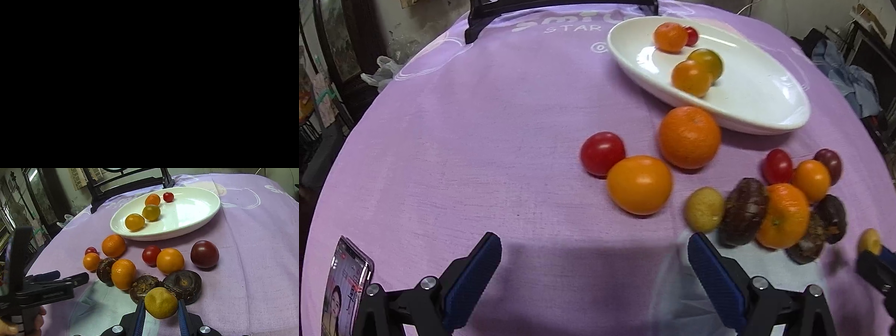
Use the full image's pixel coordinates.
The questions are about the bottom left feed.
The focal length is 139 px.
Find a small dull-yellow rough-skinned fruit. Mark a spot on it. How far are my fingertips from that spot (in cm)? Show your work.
Where the fingertips would meet: pixel (162, 306), depth: about 12.9 cm
Small dull-yellow rough-skinned fruit: pixel (161, 305), depth: about 10.7 cm
Forward = object depth - fingertip depth = 10.7 - 12.9 = -2.2 cm
Right of the fingertips: about -0.1 cm
Down from the fingertips: about -0.7 cm
Distance = sqrt(forward^2 + right^2 + down^2) = sqrt((-2.2)^2 + (-0.1)^2 + (-0.7)^2) = 2.3 cm
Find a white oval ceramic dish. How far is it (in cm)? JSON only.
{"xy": [206, 205], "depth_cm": 29.5}
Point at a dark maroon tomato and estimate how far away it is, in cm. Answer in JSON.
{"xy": [204, 254], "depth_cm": 16.9}
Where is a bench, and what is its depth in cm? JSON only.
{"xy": [262, 295], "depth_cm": 13.5}
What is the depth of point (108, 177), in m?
1.025
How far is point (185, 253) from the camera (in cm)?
21.8
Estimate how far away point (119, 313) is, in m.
0.175
